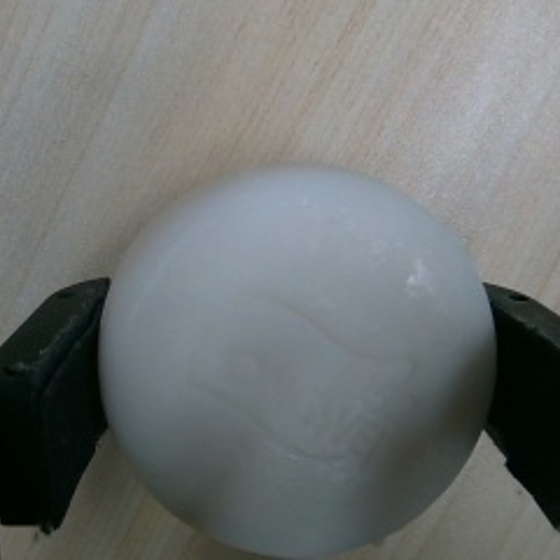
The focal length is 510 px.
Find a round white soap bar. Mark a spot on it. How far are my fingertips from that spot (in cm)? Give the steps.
Where the fingertips would meet: pixel (283, 314), depth ≈ 11.4 cm
Round white soap bar: pixel (297, 344), depth ≈ 7.3 cm
Ahead = object depth − fingertip depth = 7.3 − 11.4 = -4.1 cm
Right of the fingertips ≈ -0.1 cm
Down from the fingertips ≈ 0.2 cm
Total distance = √(ahead² + right² + down²) = √((-4.1)² + (-0.1)² + 0.2²) = 4.1 cm
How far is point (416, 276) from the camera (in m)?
0.074
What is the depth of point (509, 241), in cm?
11.3
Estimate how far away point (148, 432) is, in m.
0.077
